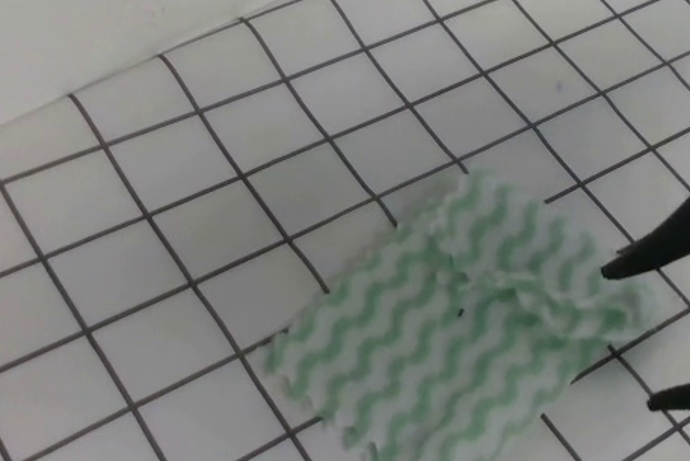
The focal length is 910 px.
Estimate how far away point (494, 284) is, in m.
0.398
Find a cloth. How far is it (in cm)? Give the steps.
Location: (447, 339)
Edge pixels: (381, 245), (538, 417)
Span in pixels = √((538 − 381)² + (417 − 245)²) = 233 px
Real span ≈ 10.2 cm
Depth = focal length × real span ÷ span in pixels = 910 × 10.2 ÷ 233 = 39.8 cm
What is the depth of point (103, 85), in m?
0.433
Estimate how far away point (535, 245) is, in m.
0.414
